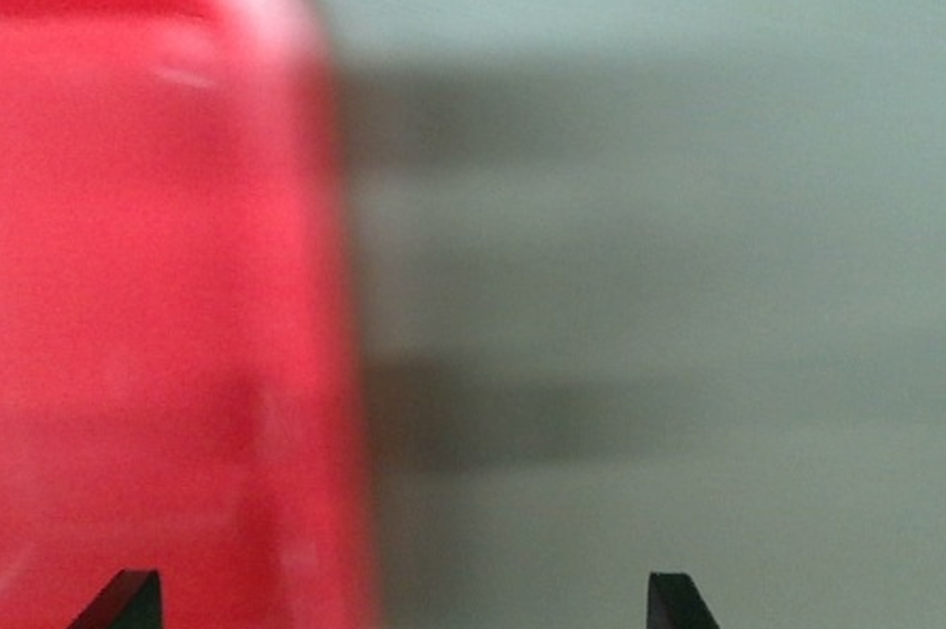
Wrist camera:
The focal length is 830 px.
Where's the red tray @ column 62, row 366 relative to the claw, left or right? left
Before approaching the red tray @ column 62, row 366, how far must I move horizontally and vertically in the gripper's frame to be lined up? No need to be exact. 11 centimetres to the left, then 3 centimetres up
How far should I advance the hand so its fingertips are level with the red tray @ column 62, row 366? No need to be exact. ~9 centimetres
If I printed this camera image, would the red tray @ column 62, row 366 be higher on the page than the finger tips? yes
